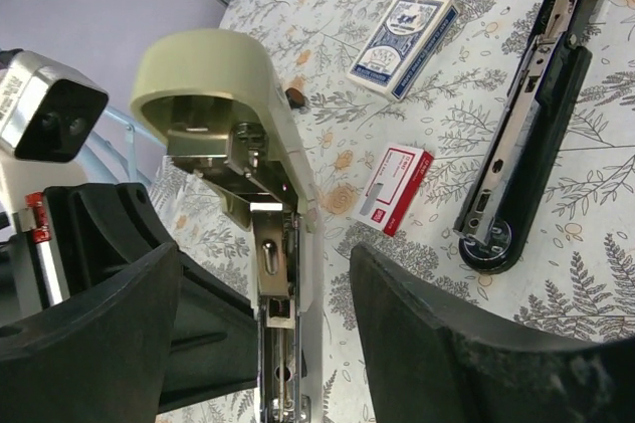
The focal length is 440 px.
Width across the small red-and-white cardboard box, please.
around 3.7 centimeters
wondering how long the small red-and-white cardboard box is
around 6.7 centimeters
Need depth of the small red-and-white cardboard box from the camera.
around 32.6 centimeters
